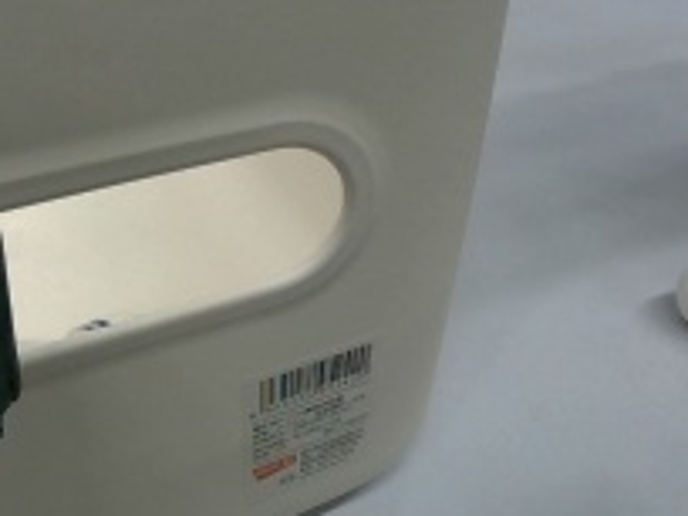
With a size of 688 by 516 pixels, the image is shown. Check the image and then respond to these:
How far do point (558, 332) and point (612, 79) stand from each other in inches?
8.37

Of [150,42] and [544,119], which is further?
[544,119]

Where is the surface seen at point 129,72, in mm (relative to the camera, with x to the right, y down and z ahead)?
(-29, -25, 98)

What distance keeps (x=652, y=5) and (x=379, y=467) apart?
0.429 metres

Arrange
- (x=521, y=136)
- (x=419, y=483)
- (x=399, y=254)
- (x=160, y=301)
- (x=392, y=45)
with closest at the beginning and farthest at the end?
(x=392, y=45) → (x=399, y=254) → (x=419, y=483) → (x=160, y=301) → (x=521, y=136)

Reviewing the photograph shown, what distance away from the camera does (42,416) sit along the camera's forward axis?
0.412 feet

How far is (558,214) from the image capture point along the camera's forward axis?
29.9cm

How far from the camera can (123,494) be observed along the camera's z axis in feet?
0.482

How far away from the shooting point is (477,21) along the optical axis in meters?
0.125

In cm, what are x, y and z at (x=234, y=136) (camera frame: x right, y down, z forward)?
(-1.7, -1.9, 11.2)

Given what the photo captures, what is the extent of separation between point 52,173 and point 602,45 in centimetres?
40.7

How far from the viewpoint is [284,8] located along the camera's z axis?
0.104 meters

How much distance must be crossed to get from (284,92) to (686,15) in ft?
1.499

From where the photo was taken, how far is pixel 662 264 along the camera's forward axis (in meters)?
0.276

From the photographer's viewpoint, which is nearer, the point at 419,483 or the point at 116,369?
the point at 116,369

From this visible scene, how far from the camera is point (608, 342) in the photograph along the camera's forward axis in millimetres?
243

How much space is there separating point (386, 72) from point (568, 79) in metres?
0.311

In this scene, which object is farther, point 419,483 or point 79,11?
point 419,483

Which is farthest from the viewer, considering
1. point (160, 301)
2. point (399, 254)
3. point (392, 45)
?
point (160, 301)

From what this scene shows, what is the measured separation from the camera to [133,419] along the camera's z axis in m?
0.137

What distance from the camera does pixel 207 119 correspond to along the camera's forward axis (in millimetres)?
108

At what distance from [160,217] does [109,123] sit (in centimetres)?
18.4

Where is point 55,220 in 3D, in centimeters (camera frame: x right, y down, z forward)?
(-11.2, -1.4, 27.7)
